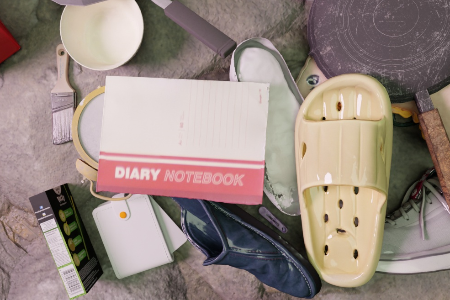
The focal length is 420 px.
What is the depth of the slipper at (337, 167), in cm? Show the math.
Opposite edges: (344, 74), (342, 286)
Actual span parallel to the image plane ~ 25.0 cm
Span in pixels = sqrt((344 - 342)**2 + (286 - 74)**2) = 212 px
Depth = focal length * actual span / span in pixels = 420 * 25.0 / 212 = 49.5 cm
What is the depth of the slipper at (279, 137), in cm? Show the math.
Opposite edges: (247, 40), (300, 214)
Actual span parallel to the image plane ~ 24.7 cm
Span in pixels = sqrt((300 - 247)**2 + (214 - 40)**2) = 182 px
Depth = focal length * actual span / span in pixels = 420 * 24.7 / 182 = 57.0 cm
